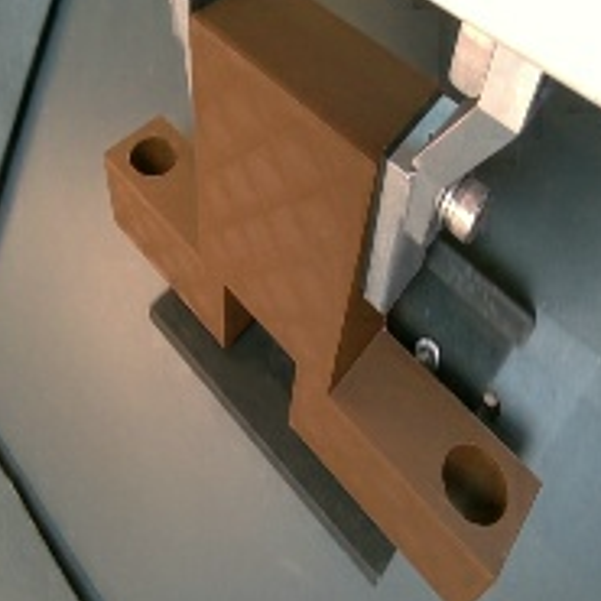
Pixel x=313, y=37 appears at a camera distance of 0.130 m.
From the lens, pixel x=222, y=362 is about 0.203 m away.
Of pixel x=498, y=336 and pixel x=268, y=186, the one nearer the lens is pixel x=268, y=186.
The distance from the camera to pixel x=553, y=326 is 0.184 m.
The range from the camera to pixel x=274, y=199 is 0.136 m.
Along the camera's viewing axis, pixel x=332, y=449 is 0.172 m out.
The 3D distance between pixel x=274, y=199 and pixel x=498, y=336 comes to 0.097 m.
